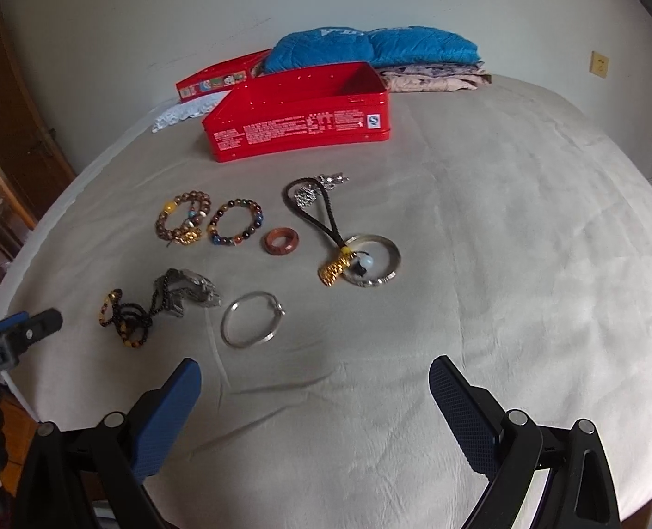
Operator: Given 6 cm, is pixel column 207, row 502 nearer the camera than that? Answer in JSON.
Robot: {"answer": false}
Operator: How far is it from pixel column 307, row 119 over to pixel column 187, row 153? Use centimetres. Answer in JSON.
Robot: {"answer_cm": 23.3}
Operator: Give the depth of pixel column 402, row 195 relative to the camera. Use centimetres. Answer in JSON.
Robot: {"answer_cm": 26.6}
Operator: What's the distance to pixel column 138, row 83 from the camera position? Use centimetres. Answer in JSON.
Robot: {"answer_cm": 76.7}
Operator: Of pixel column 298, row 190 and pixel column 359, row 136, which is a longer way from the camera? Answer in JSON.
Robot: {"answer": "pixel column 359, row 136"}
